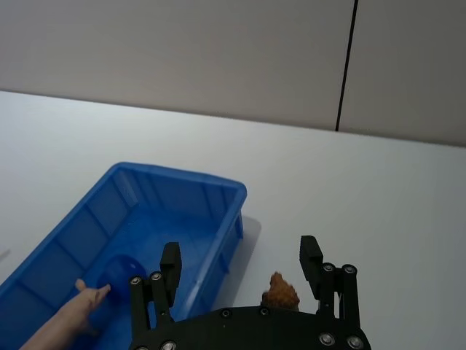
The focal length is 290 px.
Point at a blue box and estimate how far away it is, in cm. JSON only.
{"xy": [143, 207], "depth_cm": 39.3}
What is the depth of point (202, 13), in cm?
42.9
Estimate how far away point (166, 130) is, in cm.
53.1
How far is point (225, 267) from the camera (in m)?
0.304
